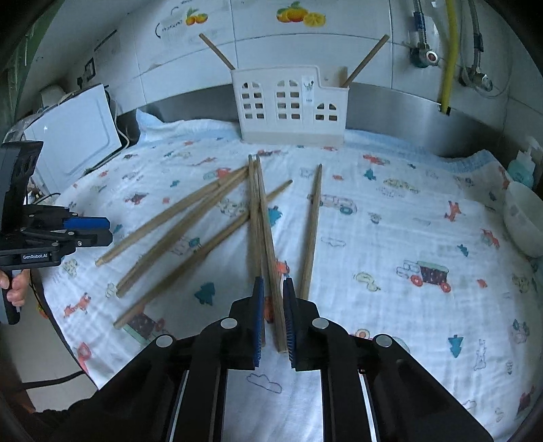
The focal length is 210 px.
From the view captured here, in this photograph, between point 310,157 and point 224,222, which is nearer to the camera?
point 224,222

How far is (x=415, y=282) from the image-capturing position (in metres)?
0.14

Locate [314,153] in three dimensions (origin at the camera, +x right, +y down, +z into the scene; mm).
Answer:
(68, -121, 306)

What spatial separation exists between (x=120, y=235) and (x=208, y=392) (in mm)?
240

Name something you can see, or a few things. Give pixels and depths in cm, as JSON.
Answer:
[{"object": "patterned cloth", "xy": [390, 238], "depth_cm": 17.3}, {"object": "white holder", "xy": [292, 105], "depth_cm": 28.9}]

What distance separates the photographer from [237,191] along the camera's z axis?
0.24m

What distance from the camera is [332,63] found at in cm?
30.0

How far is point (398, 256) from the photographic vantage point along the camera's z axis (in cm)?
15.8

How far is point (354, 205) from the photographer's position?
0.688 ft

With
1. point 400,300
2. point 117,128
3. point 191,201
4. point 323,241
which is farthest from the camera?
point 117,128

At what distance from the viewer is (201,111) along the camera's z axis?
1.429ft

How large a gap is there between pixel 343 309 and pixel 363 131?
0.36m

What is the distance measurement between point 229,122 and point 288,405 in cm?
48.9

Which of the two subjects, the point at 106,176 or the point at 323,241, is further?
the point at 106,176

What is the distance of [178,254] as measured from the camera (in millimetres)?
181

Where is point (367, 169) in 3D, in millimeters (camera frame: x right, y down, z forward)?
(136, -88, 264)

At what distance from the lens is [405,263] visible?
0.497ft

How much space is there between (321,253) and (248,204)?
0.315ft
